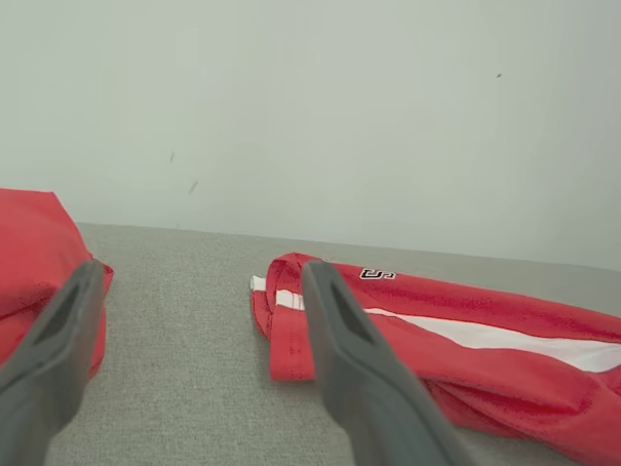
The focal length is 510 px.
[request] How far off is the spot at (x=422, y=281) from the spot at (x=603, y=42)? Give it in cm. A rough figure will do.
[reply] 52 centimetres
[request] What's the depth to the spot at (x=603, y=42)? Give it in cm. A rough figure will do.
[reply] 73 centimetres
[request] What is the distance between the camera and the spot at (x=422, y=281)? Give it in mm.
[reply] 409 millimetres
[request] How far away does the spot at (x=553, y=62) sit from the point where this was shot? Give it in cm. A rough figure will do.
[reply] 71 centimetres
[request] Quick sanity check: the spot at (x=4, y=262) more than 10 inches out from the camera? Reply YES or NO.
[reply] NO
